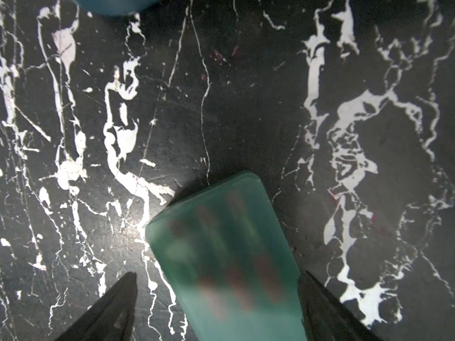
> Please tell me the depth of the case seen at (225, 251) as seen from the camera. Use a full sentence.
The case seen at (225, 251) sits 3.9 inches from the camera.
> You're looking through the wrist camera. How would you move to aim straight at the case seen at (225, 251)? Use a full sentence.
The gripper is lined up with the case seen at (225, 251) once it moves 0.1 inches to the right and 0.4 inches up.
